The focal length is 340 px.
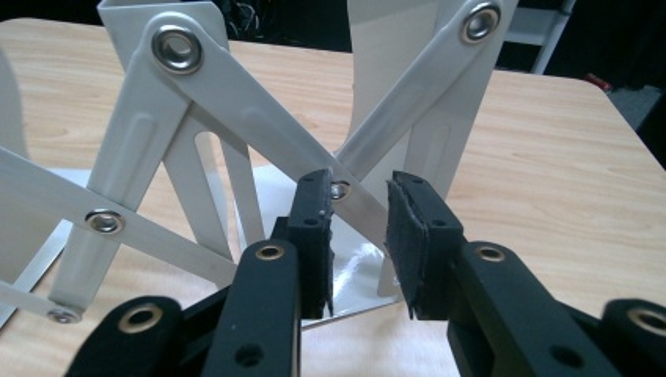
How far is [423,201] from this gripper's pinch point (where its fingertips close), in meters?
0.03

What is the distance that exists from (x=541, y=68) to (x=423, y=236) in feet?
6.03

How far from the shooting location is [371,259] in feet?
0.68

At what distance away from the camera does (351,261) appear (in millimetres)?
206

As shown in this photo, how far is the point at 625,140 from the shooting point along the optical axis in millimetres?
309

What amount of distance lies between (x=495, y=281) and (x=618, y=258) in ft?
0.70

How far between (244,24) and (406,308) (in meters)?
1.71

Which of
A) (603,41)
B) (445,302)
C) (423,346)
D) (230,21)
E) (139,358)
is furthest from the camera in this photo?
(603,41)

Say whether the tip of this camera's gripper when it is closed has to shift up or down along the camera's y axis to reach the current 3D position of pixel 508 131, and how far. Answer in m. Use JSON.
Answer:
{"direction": "up", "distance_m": 0.060}

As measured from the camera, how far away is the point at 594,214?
0.24 m

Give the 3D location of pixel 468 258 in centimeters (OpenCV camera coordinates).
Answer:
(2.8, 1.4, 6.9)

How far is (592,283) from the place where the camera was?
200mm

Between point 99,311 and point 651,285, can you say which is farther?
point 651,285

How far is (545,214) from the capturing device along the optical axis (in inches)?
9.42

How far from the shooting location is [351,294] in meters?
0.19

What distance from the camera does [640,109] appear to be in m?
1.61

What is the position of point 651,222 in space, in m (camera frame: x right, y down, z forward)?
(0.223, 0.024, 0.237)

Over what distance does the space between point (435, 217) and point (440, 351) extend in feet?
0.40

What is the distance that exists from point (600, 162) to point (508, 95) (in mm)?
119

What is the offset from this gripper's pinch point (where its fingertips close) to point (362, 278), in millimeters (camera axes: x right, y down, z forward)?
(8, 46, 86)

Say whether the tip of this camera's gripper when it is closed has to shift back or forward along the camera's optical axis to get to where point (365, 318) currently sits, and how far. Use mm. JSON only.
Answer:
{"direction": "forward", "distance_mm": 69}

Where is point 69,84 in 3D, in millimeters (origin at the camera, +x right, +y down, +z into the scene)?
(-280, -111, 361)

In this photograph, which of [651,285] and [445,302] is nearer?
[445,302]

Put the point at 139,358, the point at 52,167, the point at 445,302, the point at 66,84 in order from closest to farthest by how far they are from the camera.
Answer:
the point at 139,358 → the point at 445,302 → the point at 52,167 → the point at 66,84

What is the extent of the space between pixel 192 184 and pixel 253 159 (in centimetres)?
17.8

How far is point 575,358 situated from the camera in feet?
0.15

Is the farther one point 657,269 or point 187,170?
point 657,269
